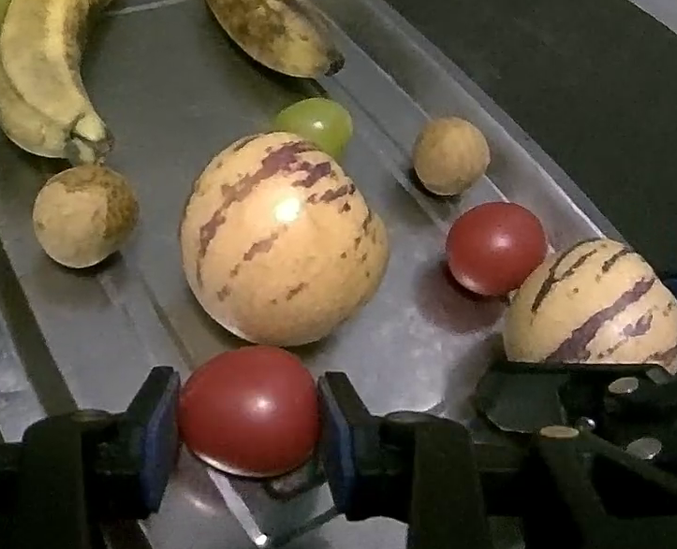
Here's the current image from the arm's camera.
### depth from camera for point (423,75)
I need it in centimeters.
27.4

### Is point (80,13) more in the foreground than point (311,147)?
nope

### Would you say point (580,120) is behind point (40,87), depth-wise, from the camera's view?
yep

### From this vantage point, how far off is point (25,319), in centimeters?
17.1

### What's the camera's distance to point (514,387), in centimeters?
17.8

